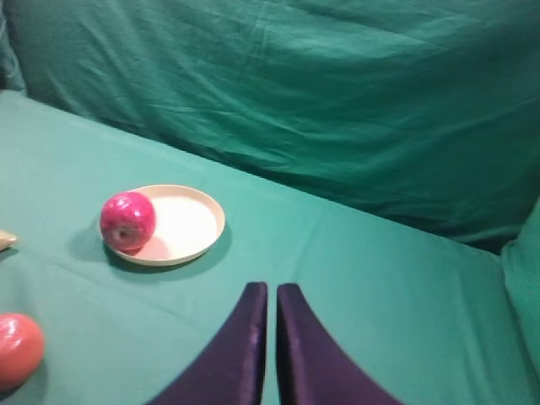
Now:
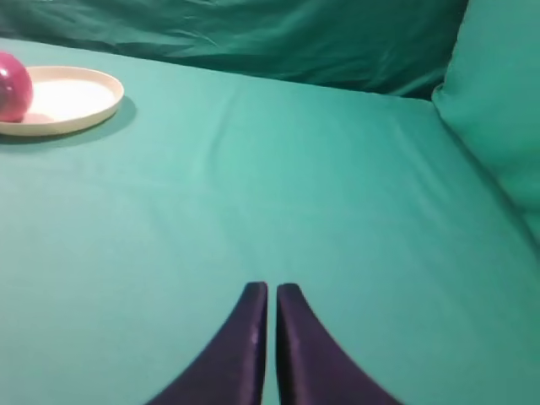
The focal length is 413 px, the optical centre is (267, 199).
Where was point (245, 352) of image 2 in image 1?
on the gripper
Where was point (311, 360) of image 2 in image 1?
on the gripper
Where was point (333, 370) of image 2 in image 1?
on the gripper
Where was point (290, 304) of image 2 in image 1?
on the gripper
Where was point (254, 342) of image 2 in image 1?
on the gripper
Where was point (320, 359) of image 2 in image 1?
on the gripper
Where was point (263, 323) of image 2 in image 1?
on the gripper
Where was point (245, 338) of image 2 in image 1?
on the gripper
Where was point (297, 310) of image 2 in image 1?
on the gripper
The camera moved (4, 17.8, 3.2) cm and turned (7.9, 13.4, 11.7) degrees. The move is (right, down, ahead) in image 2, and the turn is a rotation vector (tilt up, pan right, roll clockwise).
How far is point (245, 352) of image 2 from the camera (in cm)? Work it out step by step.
Match in image 1: it moves with the camera, so can't triangulate
Estimated depth ≈ 8.2 cm
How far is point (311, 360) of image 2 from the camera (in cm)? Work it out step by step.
Match in image 1: it moves with the camera, so can't triangulate
Estimated depth ≈ 7.9 cm
